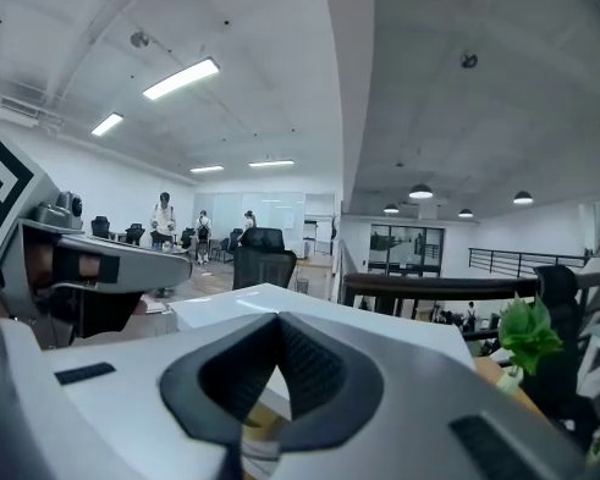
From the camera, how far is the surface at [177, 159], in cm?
approximately 464.3 centimetres
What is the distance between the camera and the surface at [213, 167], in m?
approximately 4.920 metres
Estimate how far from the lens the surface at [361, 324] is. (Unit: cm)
approximately 30.9 centimetres
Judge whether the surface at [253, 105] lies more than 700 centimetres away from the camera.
no
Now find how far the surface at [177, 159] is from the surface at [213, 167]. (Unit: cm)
approximately 124.5 centimetres
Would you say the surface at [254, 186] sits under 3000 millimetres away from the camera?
no
